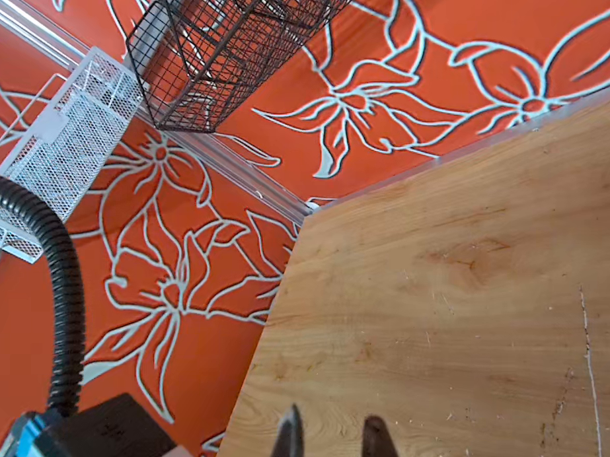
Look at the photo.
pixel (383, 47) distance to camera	511 mm
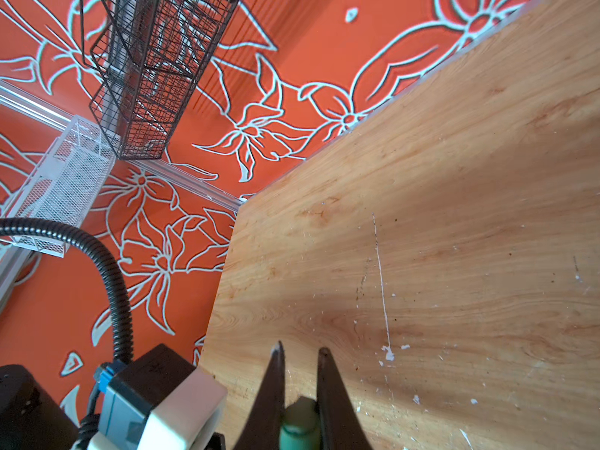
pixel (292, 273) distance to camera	478 mm
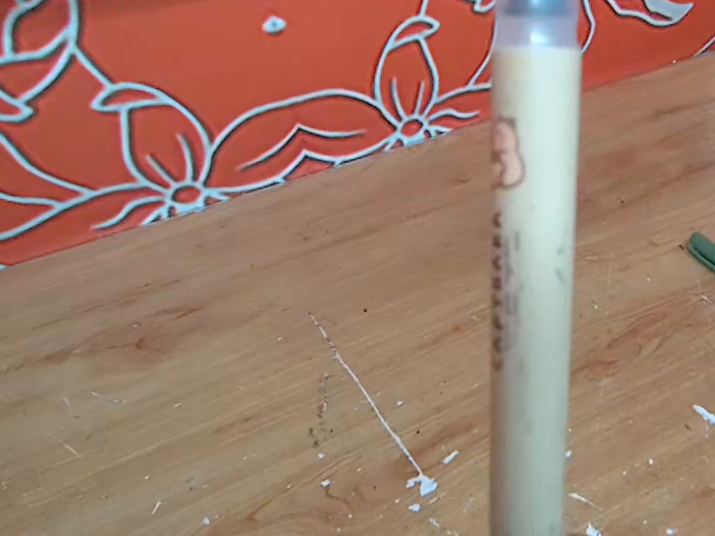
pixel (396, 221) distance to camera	584 mm
